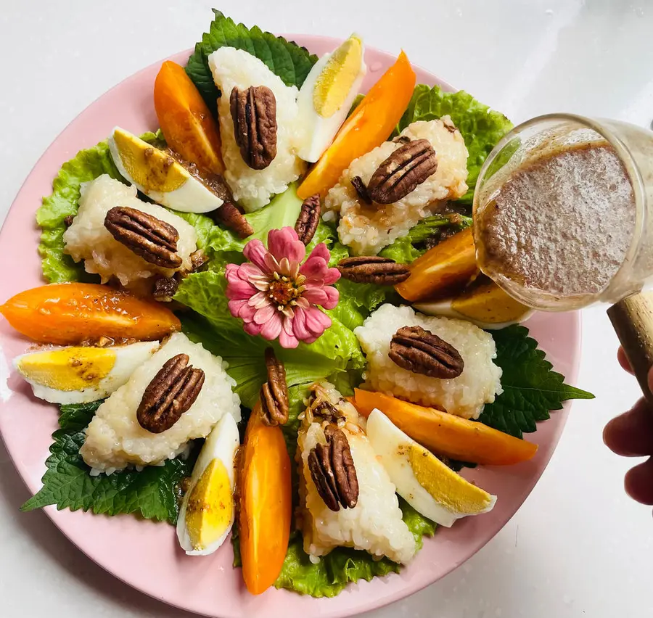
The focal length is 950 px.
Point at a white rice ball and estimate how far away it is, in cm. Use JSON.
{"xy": [370, 505], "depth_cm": 35.3}
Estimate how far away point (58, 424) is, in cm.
36.4
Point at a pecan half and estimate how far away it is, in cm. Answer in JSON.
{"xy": [334, 470], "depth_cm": 34.7}
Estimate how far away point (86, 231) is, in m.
0.365
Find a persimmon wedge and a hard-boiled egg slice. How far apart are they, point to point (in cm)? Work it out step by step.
Persimmon wedge: at (264, 503), depth ≈ 35.5 cm
Hard-boiled egg slice: at (82, 370), depth ≈ 36.1 cm
Offset across the image ≈ 8.6 cm
Depth offset = 36.1 − 35.5 = 0.6 cm
Straight-line distance = √(offset across the image² + depth offset²) = √(8.6² + 0.6²) = 8.6 cm
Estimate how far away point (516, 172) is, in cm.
34.2
